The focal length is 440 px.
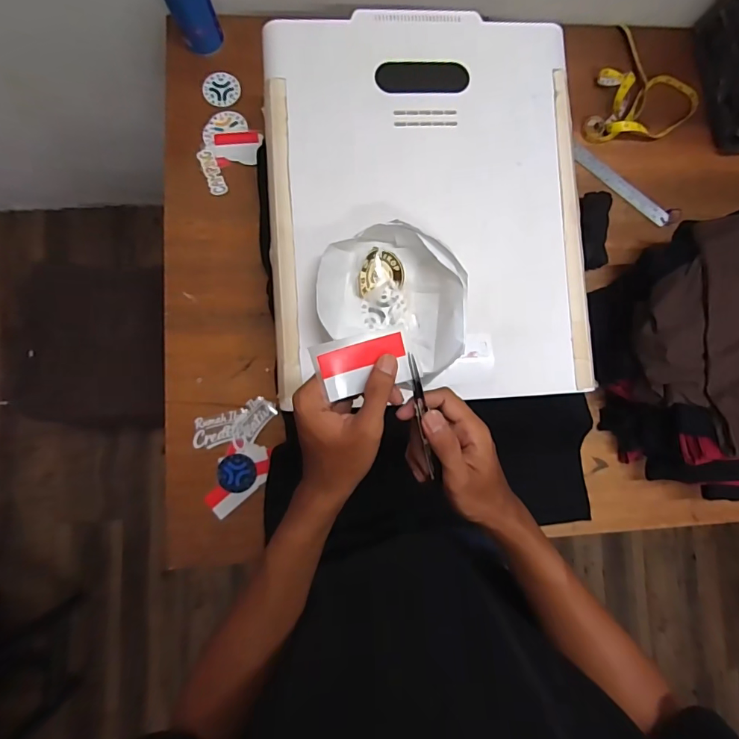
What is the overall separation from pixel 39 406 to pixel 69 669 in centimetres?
89.8

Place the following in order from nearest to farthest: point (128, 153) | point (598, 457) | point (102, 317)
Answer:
1. point (598, 457)
2. point (102, 317)
3. point (128, 153)

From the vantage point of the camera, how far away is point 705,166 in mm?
739

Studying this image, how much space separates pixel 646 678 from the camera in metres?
0.357

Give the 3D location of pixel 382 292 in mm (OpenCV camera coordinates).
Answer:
(19, -97, 546)

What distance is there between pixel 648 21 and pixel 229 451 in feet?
3.490

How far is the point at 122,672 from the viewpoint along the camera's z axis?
141.4 cm

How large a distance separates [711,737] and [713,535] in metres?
1.577

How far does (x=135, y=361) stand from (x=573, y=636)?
102.8 cm

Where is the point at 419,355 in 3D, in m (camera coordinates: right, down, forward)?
(0.065, -0.018, 0.539)

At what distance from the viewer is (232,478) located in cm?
68.6

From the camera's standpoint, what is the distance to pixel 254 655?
360 mm

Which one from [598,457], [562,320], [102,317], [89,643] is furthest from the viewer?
[89,643]

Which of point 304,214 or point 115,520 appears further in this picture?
point 115,520

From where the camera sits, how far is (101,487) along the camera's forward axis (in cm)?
146.7

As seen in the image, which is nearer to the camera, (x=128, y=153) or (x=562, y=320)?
(x=562, y=320)

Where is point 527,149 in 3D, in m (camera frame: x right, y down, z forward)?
(0.209, -0.289, 0.560)

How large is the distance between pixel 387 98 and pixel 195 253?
37.5 cm

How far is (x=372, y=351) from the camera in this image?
1.176 feet

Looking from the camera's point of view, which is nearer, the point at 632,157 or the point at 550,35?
the point at 550,35

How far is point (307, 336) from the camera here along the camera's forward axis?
0.548 metres

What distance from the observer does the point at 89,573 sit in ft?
4.798

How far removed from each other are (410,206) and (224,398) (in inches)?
16.01
